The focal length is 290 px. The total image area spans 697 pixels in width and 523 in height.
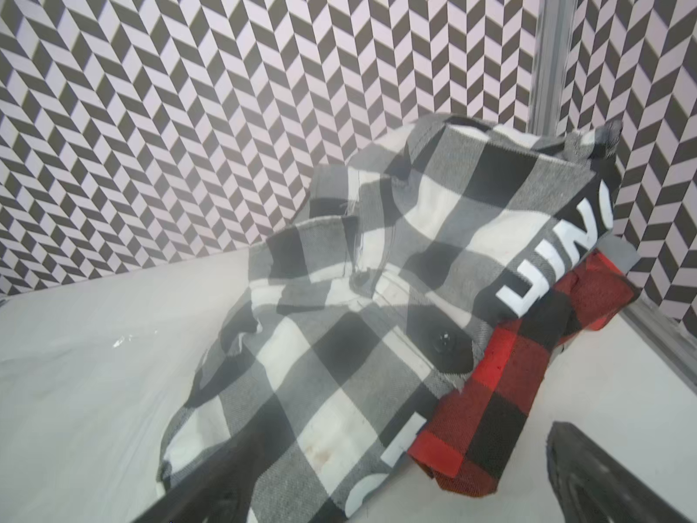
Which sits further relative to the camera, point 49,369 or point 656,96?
point 49,369

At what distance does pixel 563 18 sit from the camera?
0.351 meters

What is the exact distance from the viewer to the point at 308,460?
16.6 cm

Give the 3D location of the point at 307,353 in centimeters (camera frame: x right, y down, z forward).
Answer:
(-2.6, 5.6, 19.3)

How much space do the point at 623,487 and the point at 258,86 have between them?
47.1cm

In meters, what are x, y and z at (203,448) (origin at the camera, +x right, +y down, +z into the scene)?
(-0.087, 0.106, 0.182)

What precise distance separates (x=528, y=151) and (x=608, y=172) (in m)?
0.048

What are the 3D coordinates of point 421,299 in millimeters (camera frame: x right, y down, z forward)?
(49, 23, 189)

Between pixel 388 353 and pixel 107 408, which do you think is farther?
pixel 107 408

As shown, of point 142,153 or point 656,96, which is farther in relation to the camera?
point 142,153

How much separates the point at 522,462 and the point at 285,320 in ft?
0.593

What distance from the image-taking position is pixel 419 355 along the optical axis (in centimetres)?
16.8

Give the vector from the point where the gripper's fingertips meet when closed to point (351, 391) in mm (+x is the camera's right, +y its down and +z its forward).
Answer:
(-9, 19, 79)

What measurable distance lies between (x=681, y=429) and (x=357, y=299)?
0.223m

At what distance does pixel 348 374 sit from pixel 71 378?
320 mm

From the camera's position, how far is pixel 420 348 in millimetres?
170

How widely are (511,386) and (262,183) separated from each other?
0.423 m

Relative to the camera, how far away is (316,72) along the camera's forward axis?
0.399 meters

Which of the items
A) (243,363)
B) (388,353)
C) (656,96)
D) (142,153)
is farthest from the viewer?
(142,153)

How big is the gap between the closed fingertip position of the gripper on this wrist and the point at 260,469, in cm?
4.3

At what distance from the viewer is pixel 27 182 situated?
44.7cm

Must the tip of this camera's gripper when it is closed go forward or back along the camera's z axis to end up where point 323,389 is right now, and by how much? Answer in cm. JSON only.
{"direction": "forward", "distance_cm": 8.4}

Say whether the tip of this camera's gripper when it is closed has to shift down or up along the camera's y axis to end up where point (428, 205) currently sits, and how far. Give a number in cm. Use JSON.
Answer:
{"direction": "up", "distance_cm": 9.4}

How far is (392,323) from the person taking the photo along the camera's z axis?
18.7 cm

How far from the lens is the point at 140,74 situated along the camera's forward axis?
1.285ft

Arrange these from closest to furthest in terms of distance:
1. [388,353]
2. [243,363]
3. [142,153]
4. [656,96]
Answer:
[388,353] → [243,363] → [656,96] → [142,153]

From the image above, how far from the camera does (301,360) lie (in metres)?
0.191
